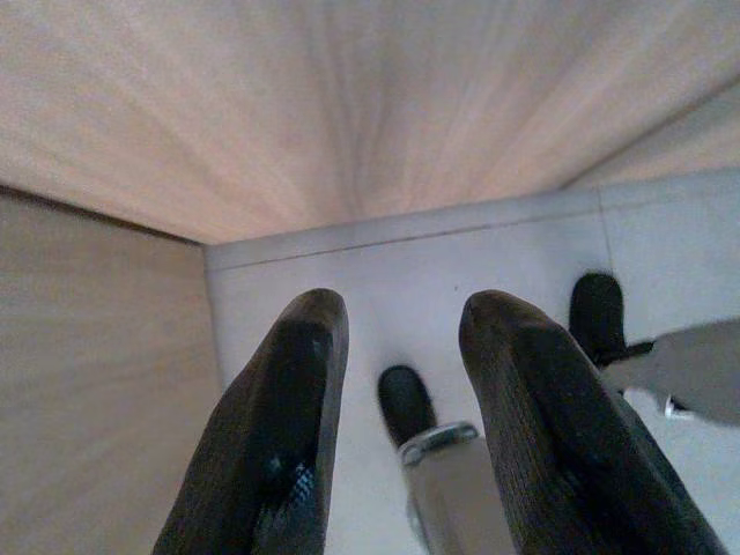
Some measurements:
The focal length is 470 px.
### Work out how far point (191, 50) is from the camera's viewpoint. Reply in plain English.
Point (191, 50) appears at a camera distance of 0.19m.

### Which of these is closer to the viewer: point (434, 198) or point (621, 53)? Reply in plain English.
Point (434, 198) and point (621, 53) differ in depth, and the closer of them is point (621, 53).

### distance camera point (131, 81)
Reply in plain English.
Point (131, 81) is at a depth of 0.20m.

